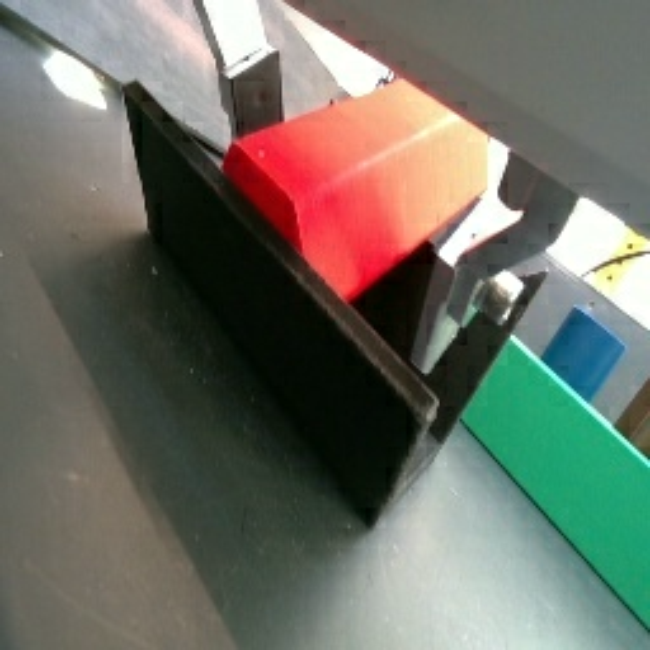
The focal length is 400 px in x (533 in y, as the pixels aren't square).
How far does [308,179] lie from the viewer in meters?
0.11

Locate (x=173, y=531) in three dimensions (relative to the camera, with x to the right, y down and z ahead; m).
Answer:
(-0.026, 0.028, 0.070)

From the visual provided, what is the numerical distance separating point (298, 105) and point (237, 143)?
461 mm

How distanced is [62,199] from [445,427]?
6.24 inches

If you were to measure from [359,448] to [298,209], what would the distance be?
0.05 meters

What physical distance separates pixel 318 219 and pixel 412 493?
80 millimetres

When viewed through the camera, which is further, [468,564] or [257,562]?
[468,564]

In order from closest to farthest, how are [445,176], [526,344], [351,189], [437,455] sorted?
[351,189], [445,176], [437,455], [526,344]

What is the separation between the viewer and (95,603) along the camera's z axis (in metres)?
0.06

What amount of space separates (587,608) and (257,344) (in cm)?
16.4

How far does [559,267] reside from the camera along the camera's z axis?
21.04 inches

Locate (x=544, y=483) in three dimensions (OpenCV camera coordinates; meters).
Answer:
(0.129, 0.068, 0.223)

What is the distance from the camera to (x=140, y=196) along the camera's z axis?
0.18 metres

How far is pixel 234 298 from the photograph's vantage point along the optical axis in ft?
0.39

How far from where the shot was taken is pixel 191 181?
0.11m

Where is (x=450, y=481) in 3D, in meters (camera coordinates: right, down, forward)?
(0.057, 0.050, 0.170)

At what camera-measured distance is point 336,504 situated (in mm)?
106

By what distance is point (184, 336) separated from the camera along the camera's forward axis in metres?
0.12

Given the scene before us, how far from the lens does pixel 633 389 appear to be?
0.48m

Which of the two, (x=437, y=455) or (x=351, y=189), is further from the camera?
(x=437, y=455)

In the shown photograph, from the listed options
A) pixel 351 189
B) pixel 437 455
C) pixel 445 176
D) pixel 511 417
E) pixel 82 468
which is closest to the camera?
pixel 82 468

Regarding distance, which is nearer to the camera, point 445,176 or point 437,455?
point 445,176

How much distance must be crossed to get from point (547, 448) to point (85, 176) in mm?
252
